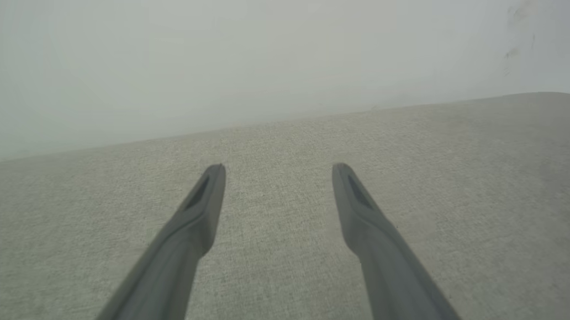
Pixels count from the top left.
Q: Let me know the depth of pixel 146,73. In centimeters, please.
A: 46.5
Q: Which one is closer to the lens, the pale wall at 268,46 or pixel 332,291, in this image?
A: pixel 332,291
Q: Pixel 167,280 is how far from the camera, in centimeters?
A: 6.7
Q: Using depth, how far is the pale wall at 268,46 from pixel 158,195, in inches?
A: 13.9
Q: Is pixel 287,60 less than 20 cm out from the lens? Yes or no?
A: No.
